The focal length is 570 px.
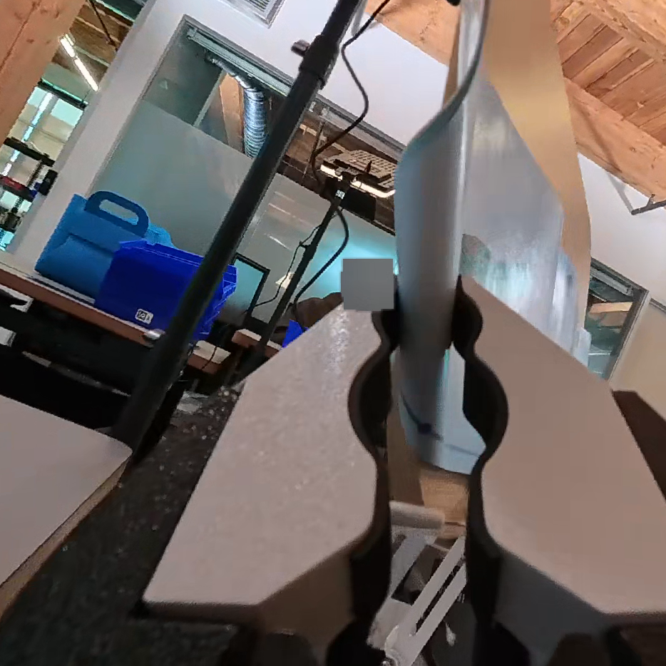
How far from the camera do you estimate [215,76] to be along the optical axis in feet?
13.03

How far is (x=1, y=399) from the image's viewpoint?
0.51 metres

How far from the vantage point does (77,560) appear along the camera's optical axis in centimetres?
7.4

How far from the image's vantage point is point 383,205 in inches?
64.22

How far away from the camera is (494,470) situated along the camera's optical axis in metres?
0.08

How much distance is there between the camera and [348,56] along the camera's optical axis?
383.0 centimetres

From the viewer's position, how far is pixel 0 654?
65 mm

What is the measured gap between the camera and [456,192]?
0.11 metres

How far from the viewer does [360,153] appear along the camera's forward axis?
1804mm

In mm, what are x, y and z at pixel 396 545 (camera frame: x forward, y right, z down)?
(278, 35, 103)
